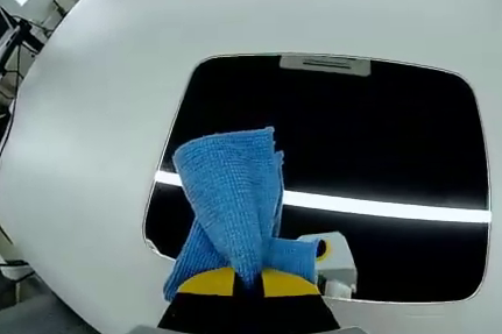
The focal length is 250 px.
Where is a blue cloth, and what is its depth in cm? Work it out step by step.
Position in the image: (230, 170)
Endpoints: (223, 134), (241, 278)
Span in pixels = √((241 − 223)² + (278 − 134)²) = 145 px
Real span ≈ 6.8 cm
Depth = focal length × real span ÷ span in pixels = 250 × 6.8 ÷ 145 = 11.7 cm
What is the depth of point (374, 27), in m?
0.164
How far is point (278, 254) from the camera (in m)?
0.107
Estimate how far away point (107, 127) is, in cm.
21.5
